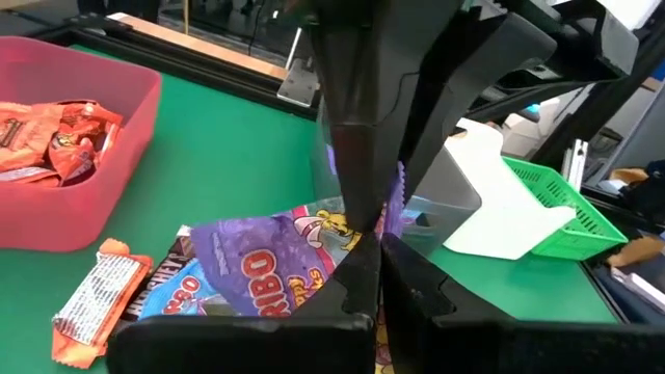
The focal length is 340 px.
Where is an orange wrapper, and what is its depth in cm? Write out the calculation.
Location: (86, 320)
Edge pixels: (73, 293), (118, 317)
Apparent size = sqrt((118 - 73)^2 + (317 - 293)^2) = 51 px
Physical size: about 2.8 cm
Depth = focal length * physical size / apparent size = 340 * 2.8 / 51 = 18.7 cm
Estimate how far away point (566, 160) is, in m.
0.50
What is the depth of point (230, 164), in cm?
36.0
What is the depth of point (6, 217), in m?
0.20
